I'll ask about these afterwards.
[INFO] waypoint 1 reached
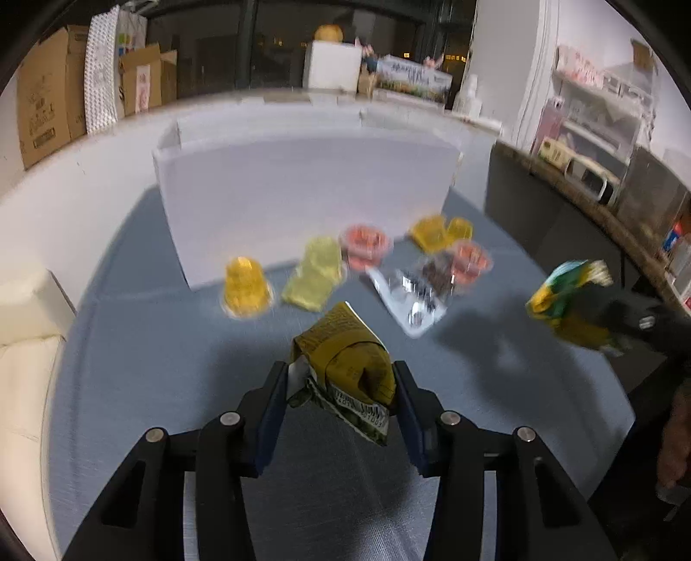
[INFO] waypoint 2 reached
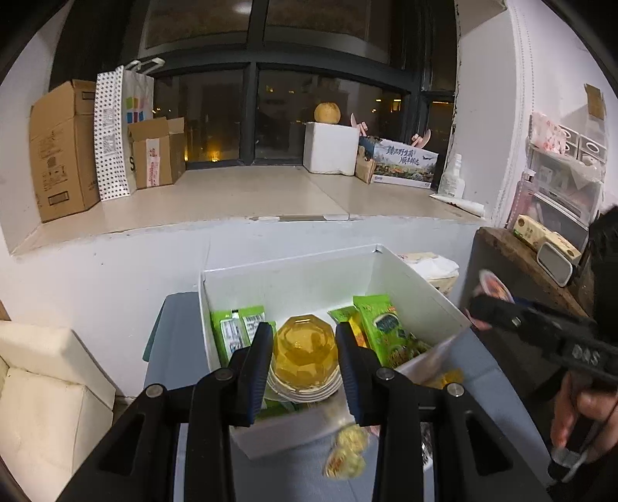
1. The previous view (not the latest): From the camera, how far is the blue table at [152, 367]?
15 centimetres
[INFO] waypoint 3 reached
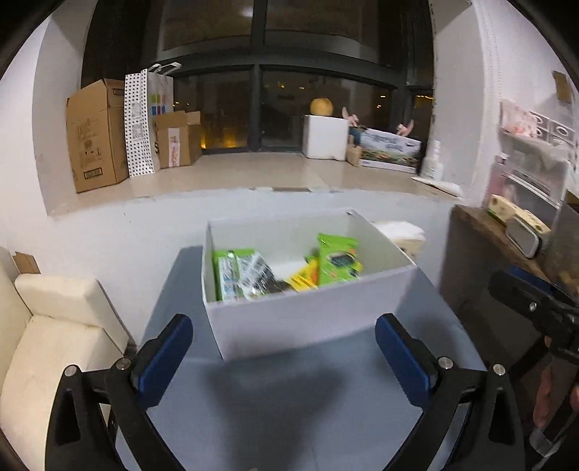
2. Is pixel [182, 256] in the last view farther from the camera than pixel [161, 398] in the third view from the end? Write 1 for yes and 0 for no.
1
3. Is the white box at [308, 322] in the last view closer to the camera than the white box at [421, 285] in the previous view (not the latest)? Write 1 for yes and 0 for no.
1
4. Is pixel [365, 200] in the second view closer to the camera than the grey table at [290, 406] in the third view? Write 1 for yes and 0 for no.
0
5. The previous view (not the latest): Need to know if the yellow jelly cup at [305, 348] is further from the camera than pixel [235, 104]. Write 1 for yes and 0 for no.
0
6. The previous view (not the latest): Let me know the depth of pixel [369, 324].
31 centimetres
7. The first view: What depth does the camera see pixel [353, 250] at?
22 centimetres
